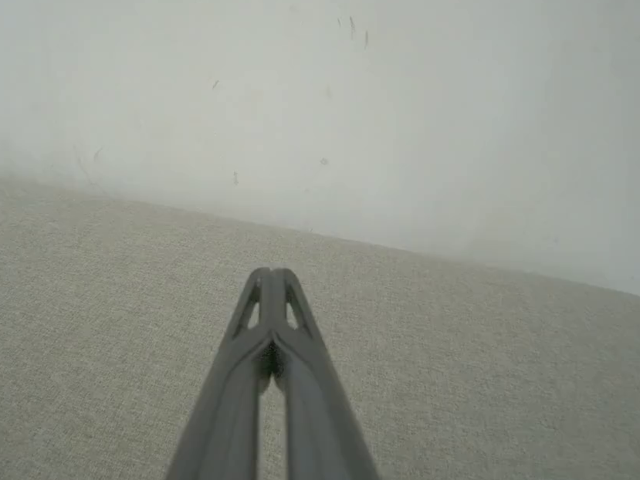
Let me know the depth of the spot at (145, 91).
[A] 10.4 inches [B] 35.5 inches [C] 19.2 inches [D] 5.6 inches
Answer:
C
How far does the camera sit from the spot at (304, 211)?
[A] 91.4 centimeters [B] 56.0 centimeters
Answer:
B
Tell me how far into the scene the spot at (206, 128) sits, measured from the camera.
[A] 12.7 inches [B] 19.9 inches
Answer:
B
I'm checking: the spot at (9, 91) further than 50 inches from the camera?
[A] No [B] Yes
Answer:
A
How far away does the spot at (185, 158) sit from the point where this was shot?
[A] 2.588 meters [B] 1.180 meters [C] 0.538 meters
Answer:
C
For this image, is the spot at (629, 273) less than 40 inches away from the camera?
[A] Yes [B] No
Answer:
A
